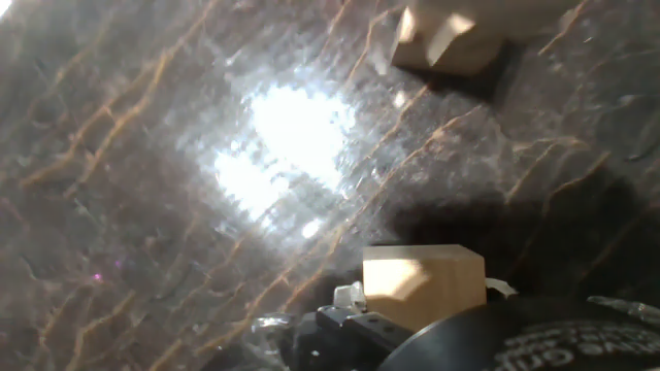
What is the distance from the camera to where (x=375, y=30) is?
10.96 inches

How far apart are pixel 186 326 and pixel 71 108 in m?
0.15

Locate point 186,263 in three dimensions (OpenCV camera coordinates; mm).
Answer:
(-93, 46, 287)

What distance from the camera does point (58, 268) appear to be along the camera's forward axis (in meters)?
0.29

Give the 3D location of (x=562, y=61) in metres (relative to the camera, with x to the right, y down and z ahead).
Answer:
(0.133, -0.075, 0.277)

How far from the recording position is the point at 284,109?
28.2 cm

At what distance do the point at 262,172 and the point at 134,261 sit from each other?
0.10 metres

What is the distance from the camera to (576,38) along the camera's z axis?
0.28 metres

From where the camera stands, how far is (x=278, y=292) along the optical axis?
0.944 ft

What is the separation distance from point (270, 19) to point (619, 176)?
0.749 feet

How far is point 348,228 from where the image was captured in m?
0.28

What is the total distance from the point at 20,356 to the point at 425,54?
1.000 ft

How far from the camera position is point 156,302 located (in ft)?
0.95

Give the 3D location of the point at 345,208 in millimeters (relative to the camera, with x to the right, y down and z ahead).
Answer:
(6, 12, 285)

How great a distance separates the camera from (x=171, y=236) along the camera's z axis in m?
0.29

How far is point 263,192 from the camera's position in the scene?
0.28 meters

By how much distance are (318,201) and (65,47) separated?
17.8 cm

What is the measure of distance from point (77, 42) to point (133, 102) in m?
0.05
